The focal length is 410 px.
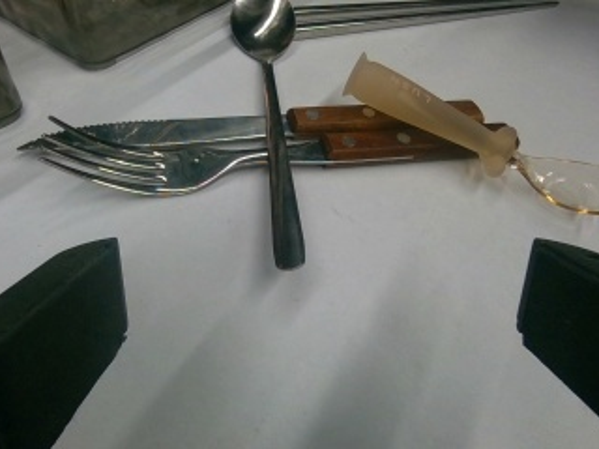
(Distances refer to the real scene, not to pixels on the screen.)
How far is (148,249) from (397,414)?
0.096 metres

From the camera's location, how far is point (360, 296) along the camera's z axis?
0.143 metres

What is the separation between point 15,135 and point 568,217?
0.778 ft

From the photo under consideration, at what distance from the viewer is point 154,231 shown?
14.4 cm

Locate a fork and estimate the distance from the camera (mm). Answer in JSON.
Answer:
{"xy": [120, 169], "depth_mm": 153}

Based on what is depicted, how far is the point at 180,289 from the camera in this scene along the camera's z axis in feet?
0.436

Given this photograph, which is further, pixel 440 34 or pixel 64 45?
pixel 440 34

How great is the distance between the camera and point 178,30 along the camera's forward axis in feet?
0.720

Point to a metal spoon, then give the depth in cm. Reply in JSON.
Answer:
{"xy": [277, 141], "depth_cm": 16.7}

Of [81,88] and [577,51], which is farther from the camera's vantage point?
[577,51]

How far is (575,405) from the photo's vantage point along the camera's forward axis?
0.133m

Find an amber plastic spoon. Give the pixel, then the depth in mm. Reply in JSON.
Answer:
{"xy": [450, 116], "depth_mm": 178}

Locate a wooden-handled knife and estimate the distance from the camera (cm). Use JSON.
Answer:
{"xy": [197, 130], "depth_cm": 17.0}

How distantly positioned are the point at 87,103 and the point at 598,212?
0.224m

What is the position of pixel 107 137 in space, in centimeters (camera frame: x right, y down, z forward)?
(-7.7, -3.5, 16.0)

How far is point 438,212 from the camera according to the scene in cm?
17.2

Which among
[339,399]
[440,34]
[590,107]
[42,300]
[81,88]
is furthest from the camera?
[440,34]

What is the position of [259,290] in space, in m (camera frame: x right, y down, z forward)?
(-0.014, 0.023, 0.137)

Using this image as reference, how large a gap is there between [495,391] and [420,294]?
38 millimetres

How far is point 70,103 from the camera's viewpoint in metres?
0.174

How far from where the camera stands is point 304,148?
174 millimetres
